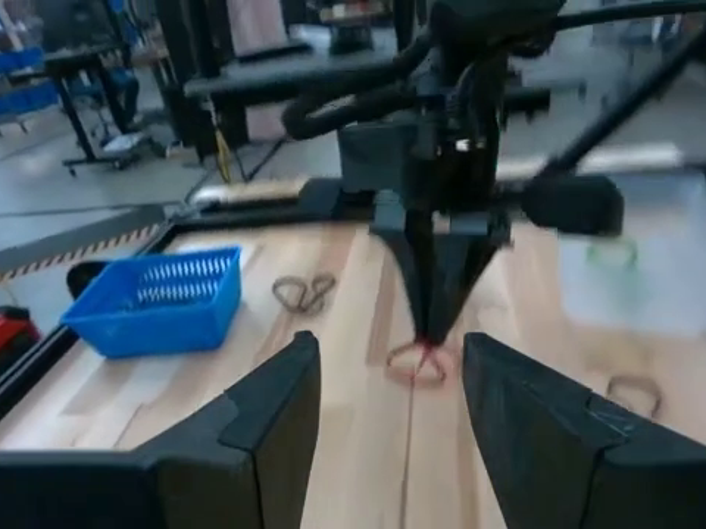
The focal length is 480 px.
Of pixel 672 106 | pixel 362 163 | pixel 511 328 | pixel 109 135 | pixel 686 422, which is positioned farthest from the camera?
pixel 109 135

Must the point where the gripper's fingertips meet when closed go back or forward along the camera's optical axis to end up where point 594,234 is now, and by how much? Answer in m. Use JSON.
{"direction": "forward", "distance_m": 0.112}

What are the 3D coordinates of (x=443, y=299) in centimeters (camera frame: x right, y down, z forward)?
(5.3, 2.0, 28.1)

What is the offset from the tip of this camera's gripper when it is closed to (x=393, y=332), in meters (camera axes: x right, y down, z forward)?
(0.027, 0.042, 0.325)

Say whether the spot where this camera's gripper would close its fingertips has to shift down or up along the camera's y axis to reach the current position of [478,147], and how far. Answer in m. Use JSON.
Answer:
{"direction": "up", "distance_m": 0.084}

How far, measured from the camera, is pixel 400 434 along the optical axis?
1.109 feet

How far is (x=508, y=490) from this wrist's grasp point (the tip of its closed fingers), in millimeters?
38

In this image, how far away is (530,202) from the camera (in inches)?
9.32

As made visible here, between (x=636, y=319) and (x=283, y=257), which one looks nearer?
(x=636, y=319)

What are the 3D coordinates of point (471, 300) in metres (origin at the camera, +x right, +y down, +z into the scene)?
(0.114, 0.035, 0.459)

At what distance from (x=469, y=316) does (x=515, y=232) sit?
6.57 inches

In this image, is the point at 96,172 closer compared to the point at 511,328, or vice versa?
the point at 511,328

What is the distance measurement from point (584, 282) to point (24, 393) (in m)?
0.535

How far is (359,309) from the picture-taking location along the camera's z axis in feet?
1.557

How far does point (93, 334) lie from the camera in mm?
438

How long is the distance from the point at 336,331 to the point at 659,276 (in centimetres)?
30.6

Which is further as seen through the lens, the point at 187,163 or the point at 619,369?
the point at 187,163

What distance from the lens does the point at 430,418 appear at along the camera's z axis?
346 mm

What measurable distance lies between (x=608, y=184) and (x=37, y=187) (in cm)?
477.9

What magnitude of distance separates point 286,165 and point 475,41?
3.229m

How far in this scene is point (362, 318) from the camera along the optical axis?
0.462 meters

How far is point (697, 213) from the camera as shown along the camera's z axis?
17.71 inches

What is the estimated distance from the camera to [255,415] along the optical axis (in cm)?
6.7

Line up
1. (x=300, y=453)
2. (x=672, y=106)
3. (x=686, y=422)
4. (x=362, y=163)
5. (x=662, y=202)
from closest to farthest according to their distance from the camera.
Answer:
(x=300, y=453) → (x=362, y=163) → (x=686, y=422) → (x=662, y=202) → (x=672, y=106)

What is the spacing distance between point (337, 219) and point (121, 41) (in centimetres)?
413.6

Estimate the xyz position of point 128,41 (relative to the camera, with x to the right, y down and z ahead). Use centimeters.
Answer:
(-193.4, -192.1, 407.7)

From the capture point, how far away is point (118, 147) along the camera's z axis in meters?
4.216
